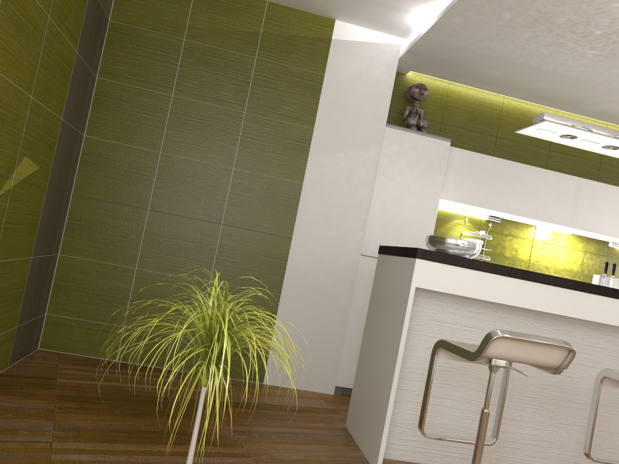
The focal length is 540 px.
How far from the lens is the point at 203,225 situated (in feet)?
12.6

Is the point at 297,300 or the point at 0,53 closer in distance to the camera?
the point at 0,53

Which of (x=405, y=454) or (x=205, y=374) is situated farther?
(x=405, y=454)

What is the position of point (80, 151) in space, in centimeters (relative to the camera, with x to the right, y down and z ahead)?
(-158, -56, 369)

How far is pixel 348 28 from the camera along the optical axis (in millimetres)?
4030

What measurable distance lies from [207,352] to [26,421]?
146cm

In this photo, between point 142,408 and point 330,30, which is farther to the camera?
point 330,30

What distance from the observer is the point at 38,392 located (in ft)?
9.32

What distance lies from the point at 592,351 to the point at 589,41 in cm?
193

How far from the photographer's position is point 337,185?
4006 mm

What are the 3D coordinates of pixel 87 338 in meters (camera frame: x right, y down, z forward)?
(-1.53, 0.73, 3.71)

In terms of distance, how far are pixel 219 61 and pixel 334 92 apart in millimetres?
867

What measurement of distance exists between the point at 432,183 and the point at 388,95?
29.8 inches

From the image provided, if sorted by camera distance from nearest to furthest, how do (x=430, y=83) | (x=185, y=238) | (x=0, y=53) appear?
(x=0, y=53), (x=185, y=238), (x=430, y=83)

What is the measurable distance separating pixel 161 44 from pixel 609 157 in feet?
13.1

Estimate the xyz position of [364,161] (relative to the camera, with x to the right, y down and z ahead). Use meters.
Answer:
(0.41, -0.53, 4.04)

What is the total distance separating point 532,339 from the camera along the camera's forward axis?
2083mm

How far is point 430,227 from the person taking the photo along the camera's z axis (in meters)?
4.13

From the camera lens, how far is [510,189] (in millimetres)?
4384

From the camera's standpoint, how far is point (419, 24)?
3821 millimetres

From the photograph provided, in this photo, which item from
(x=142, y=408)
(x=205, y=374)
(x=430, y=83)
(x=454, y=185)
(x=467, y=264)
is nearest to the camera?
(x=205, y=374)

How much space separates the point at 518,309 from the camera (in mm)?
3007

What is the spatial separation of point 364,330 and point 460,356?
1124 millimetres
